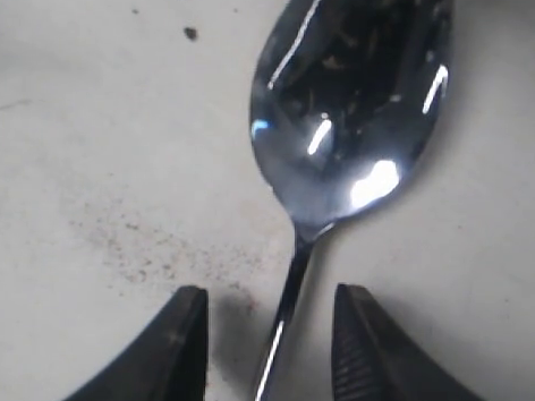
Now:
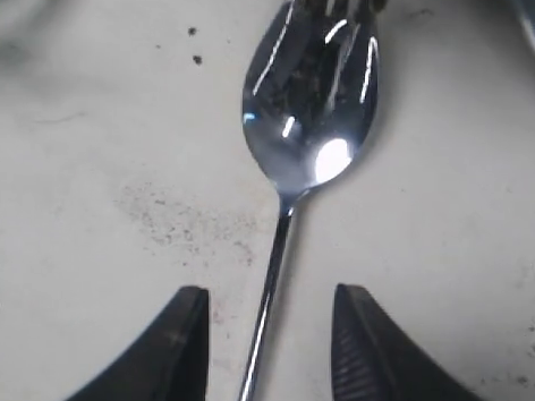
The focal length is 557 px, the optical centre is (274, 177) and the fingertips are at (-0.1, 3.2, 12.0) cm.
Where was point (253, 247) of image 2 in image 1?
[255, 292]
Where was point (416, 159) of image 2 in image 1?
[483, 185]
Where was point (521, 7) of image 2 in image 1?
out of view
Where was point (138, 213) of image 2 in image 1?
[102, 240]
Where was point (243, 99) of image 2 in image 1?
[252, 93]
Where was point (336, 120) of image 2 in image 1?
[380, 129]
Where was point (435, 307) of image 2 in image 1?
[490, 378]
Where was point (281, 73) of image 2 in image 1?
[309, 59]
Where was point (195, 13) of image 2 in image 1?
out of view
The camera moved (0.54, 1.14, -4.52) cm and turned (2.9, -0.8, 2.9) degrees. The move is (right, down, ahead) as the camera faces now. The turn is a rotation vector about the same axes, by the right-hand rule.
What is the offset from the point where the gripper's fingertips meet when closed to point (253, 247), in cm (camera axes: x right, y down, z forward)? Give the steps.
Match in image 1: (255, 292)
Lens distortion: small
Corrected for the turn = (255, 292) rotated by (-2.9, 0.8, -2.9) degrees = (269, 322)
Parallax in y = 322 − 247 = 75 px
Pixels from centre = 322 − 177 = 145 px
Depth = (focal length × move down − pixels from centre × move ahead) ÷ parallax = (557 × 1.14 − 145 × (-4.52)) ÷ 75 = (634.98 − (-655.4)) ÷ 75 = 1290.38 ÷ 75 = 17.2 cm
Right of the camera = (x − centre x) × depth ÷ focal length = (253 − 274) × 17.2 ÷ 557 = -0.6 cm
Down from the camera = (y − centre y) × depth ÷ focal length = (247 − 177) × 17.2 ÷ 557 = 2.2 cm
Offset = (right, down, depth) − fingertips = (-0.6, 2.2, 17.2) − (-0.1, 3.2, 12.0) = (-0.5, -1.0, 5.2) cm
Between the fingers? no
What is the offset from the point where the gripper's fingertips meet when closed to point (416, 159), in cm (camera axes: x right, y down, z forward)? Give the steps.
Match in image 1: (483, 185)
Lens distortion: small
Corrected for the turn = (483, 185) rotated by (-2.9, 0.8, -2.9) degrees = (493, 202)
Parallax in x = 493 − 416 = 77 px
Pixels from centre = 493 − 274 = 219 px
Depth = (focal length × move right − pixels from centre × move ahead) ÷ parallax = (557 × 0.54 − 219 × (-4.52)) ÷ 77 = (300.78 − (-989.88)) ÷ 77 = 1290.66 ÷ 77 = 16.8 cm
Right of the camera = (x − centre x) × depth ÷ focal length = (416 − 274) × 16.8 ÷ 557 = 4.3 cm
Down from the camera = (y − centre y) × depth ÷ focal length = (159 − 177) × 16.8 ÷ 557 = -0.5 cm
Offset = (right, down, depth) − fingertips = (4.3, -0.5, 16.8) − (-0.1, 3.2, 12.0) = (4.4, -3.7, 4.8) cm
Between the fingers? no
